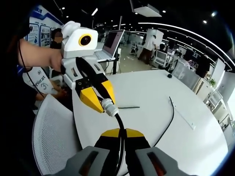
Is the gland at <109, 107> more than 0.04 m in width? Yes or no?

no

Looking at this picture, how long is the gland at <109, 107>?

3.3 cm

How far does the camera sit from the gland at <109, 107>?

12.3 cm

